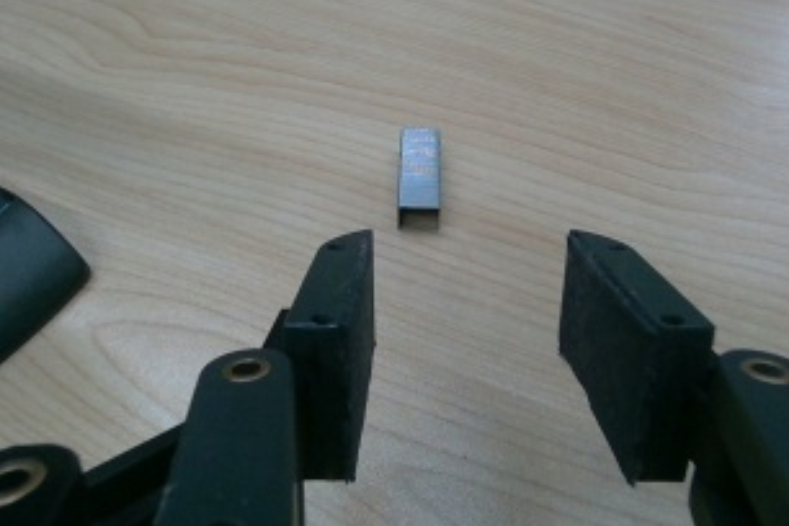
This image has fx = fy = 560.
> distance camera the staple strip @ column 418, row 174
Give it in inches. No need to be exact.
In this image, the depth of the staple strip @ column 418, row 174 is roughly 7 in.
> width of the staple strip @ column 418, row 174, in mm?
The staple strip @ column 418, row 174 has a width of 13 mm.
